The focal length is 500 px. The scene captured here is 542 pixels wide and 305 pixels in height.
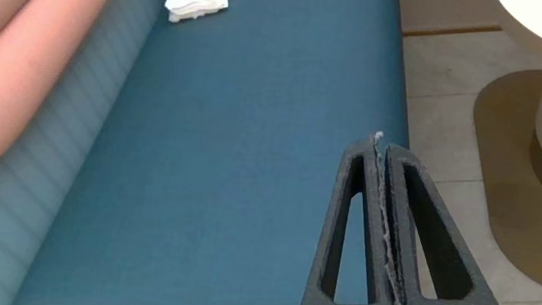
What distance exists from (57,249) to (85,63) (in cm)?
32.1

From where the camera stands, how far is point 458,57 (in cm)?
151.1

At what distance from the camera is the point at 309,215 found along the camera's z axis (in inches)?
26.00

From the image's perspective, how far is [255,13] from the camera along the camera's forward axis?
104.4 centimetres

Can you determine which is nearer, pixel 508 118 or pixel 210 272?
pixel 210 272

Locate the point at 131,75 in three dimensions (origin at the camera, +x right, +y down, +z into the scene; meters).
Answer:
(-0.260, -0.144, 0.983)

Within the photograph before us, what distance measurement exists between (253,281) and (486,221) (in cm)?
72.3

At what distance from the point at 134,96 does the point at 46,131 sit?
0.195 meters

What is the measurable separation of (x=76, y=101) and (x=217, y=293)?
1.379 feet

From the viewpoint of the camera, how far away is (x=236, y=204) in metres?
0.701

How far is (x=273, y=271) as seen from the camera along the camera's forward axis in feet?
2.016

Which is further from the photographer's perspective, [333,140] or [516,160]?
[516,160]

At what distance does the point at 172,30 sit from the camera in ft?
3.486

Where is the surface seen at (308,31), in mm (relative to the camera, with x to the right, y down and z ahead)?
(74, -231, 959)

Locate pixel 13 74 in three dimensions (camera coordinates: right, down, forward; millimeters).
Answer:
(-323, -97, 674)

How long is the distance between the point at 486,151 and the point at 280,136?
722 millimetres

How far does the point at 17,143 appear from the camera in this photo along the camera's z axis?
714 millimetres

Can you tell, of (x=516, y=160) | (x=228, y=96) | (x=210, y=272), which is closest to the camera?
(x=210, y=272)

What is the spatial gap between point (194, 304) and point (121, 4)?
629 millimetres

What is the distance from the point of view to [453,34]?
63.37 inches

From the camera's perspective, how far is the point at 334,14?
0.980 metres

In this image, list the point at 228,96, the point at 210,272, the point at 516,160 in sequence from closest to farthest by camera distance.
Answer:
the point at 210,272 < the point at 228,96 < the point at 516,160
